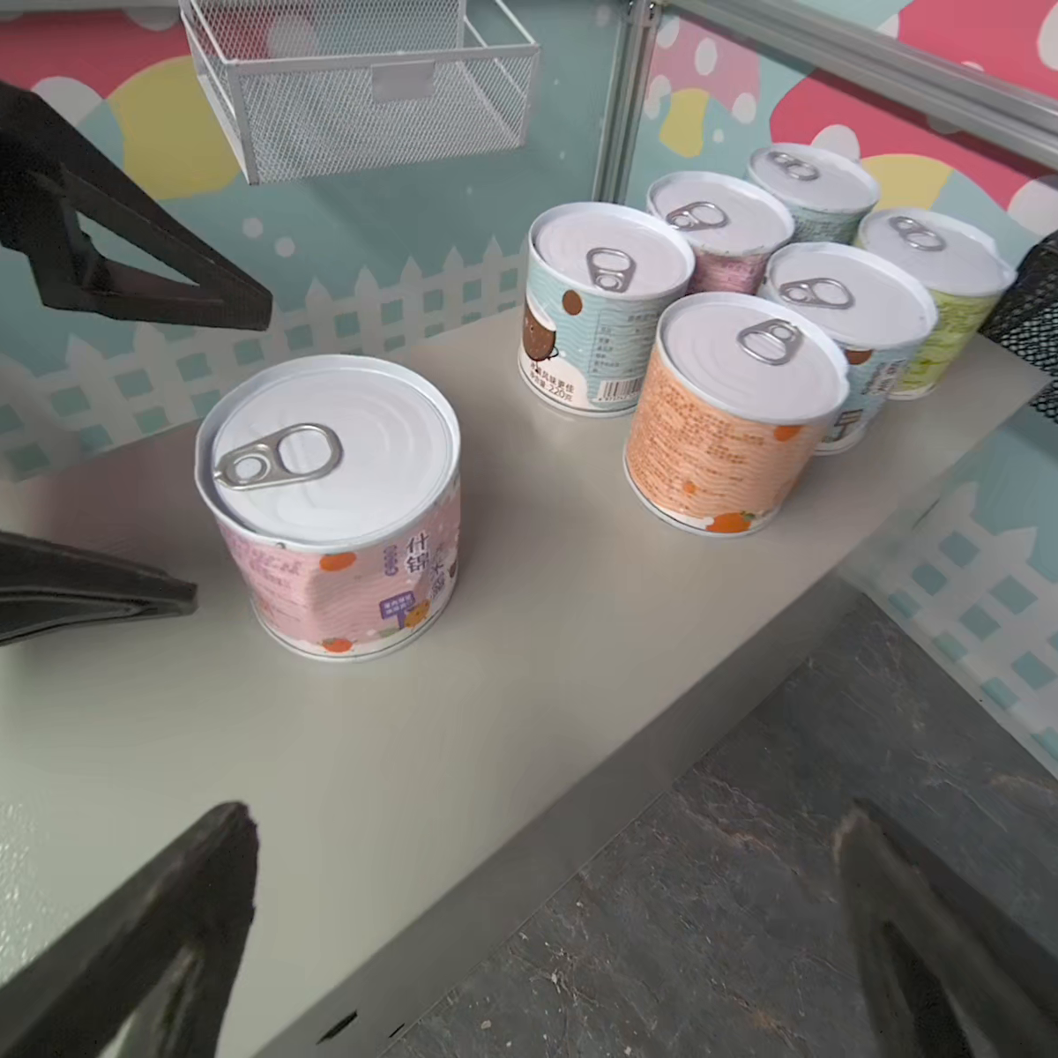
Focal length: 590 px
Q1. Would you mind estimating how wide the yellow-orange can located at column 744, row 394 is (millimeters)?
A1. From the image, the width of the yellow-orange can located at column 744, row 394 is estimated at 67 millimeters.

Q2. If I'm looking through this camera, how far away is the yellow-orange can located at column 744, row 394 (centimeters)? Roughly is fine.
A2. In this image, the depth of the yellow-orange can located at column 744, row 394 is roughly 21 centimeters.

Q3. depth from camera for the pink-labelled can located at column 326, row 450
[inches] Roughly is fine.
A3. The pink-labelled can located at column 326, row 450 lies at roughly 7 inches from the camera.

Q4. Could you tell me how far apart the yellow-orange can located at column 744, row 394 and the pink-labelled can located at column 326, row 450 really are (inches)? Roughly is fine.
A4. From the yellow-orange can located at column 744, row 394 to the pink-labelled can located at column 326, row 450 it is 6 inches.

